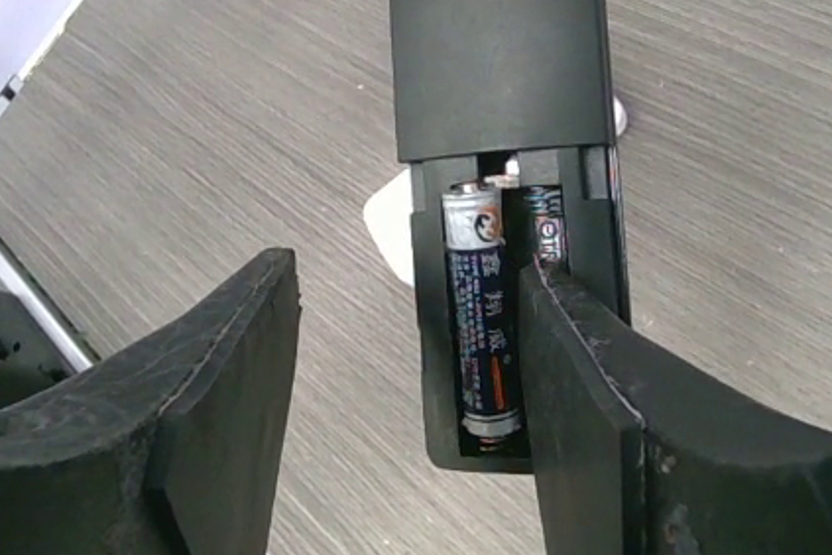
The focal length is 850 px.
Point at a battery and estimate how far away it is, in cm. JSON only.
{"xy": [473, 233], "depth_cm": 14.2}
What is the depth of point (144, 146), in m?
0.547
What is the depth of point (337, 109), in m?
0.487
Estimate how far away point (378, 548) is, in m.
0.384
